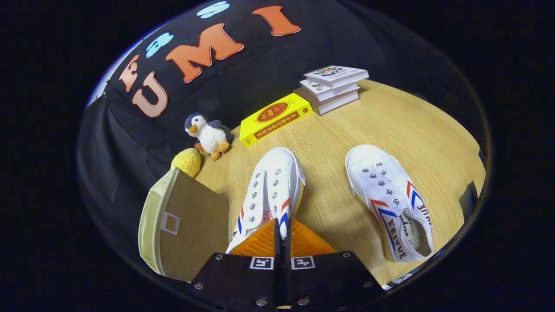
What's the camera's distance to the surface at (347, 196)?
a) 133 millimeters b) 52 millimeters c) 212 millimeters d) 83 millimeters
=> c) 212 millimeters
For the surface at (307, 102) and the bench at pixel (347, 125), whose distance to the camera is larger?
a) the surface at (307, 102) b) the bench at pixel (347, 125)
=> a) the surface at (307, 102)
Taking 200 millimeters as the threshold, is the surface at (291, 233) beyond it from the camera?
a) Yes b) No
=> b) No
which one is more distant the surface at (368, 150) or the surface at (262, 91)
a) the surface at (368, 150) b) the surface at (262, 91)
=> b) the surface at (262, 91)
